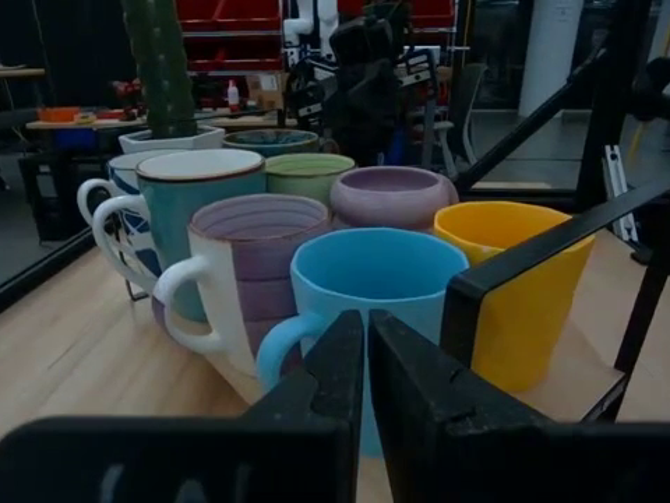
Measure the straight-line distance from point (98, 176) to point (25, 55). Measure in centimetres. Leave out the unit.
165.0

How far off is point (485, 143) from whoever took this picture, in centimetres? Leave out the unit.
370.2

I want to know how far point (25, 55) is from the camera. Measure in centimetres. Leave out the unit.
352.1

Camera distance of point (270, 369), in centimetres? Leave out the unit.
20.2

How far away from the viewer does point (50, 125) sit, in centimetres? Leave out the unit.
284.9

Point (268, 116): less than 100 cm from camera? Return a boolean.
false

